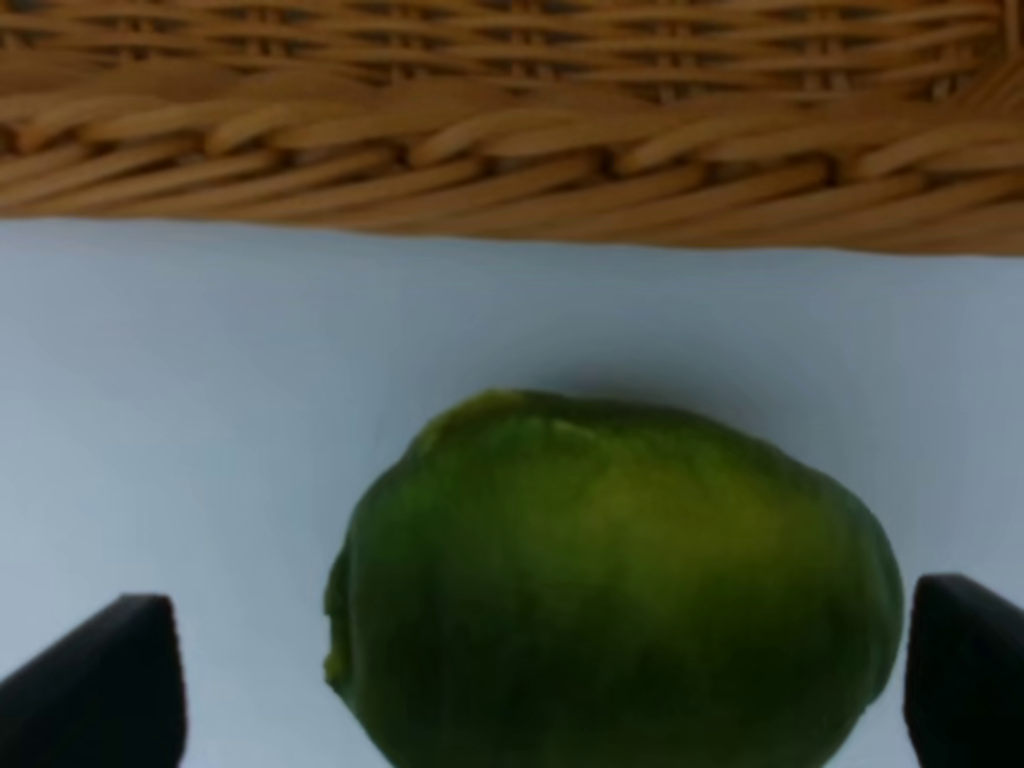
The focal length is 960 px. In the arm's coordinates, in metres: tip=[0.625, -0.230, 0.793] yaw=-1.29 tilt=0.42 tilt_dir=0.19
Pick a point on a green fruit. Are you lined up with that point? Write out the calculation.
Green fruit: at (578, 583)
Where the gripper would land: (543, 621)
Error right in the image ≈ 0.006 m
Error up in the image ≈ 0.005 m
Image right, in the arm's axes = (cos(yaw), sin(yaw)) = (cos(-1.29), sin(-1.29)) = (0.277, -0.961)
Image up, in the arm's axes = (-sin(yaw), cos(yaw)) = (0.961, 0.277)
Move = error right × image right + error up × image up = 0.006 × (0.277, -0.961) + 0.005 × (0.961, 0.277) = (0.006, -0.004) m
New position = tip + move = (0.625, -0.230) + (0.006, -0.004) = (0.631, -0.234) m
Distance to move = √(0.006² + (-0.004)²) = 0.007 m
Lined up (within 0.02 m)? 0.007 < 0.02, so yes
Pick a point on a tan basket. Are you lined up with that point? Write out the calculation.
Tan basket: at (701, 124)
Where the gripper would land: (543, 621)
Error right in the image ≈ 0.022 m
Error up in the image ≈ 0.066 m
Image right, in the arm's axes = (cos(yaw), sin(yaw)) = (cos(-1.29), sin(-1.29)) = (0.277, -0.961)
Image up, in the arm's axes = (-sin(yaw), cos(yaw)) = (0.961, 0.277)
Move = error right × image right + error up × image up = 0.022 × (0.277, -0.961) + 0.066 × (0.961, 0.277) = (0.070, -0.003) m
New position = tip + move = (0.625, -0.230) + (0.070, -0.003) = (0.695, -0.233) m
Distance to move = √(0.070² + (-0.003)²) = 0.070 m
Lined up (within 0.02 m)? 0.070 ≥ 0.02, so no
